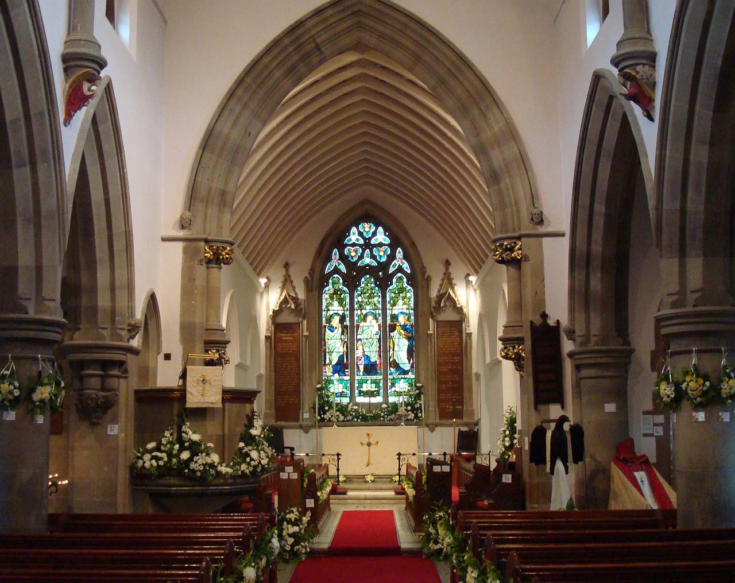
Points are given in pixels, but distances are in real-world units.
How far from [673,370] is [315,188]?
1202 cm

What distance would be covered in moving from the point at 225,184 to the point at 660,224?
5800 mm

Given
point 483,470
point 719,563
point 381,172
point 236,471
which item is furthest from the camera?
point 381,172

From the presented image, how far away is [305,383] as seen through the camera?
64.0 ft

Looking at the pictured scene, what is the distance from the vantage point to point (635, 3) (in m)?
7.50

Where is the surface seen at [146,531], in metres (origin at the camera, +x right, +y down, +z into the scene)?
(-1.58, 1.72, 6.39)

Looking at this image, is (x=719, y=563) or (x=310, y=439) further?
(x=310, y=439)

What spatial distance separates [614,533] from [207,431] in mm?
4499

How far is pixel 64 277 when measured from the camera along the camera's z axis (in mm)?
9422

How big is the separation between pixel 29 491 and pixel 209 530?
1551 millimetres

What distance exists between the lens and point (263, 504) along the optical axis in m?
9.51

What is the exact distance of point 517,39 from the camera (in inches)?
445

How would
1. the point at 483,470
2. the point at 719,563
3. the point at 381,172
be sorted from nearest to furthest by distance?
1. the point at 719,563
2. the point at 483,470
3. the point at 381,172

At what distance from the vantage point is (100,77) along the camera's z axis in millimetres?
7734

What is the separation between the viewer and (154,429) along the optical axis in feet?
30.5

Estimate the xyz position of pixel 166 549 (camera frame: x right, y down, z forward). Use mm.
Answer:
(-1243, 1596, 5535)

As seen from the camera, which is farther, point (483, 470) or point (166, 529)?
point (483, 470)

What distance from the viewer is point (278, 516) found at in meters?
9.69

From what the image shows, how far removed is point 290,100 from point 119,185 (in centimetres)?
510

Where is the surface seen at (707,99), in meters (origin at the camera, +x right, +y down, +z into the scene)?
(2.53, -1.44, 6.67)

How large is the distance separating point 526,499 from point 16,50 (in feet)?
23.2

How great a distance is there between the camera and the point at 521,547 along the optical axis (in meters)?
5.37

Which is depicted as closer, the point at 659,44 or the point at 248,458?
the point at 659,44
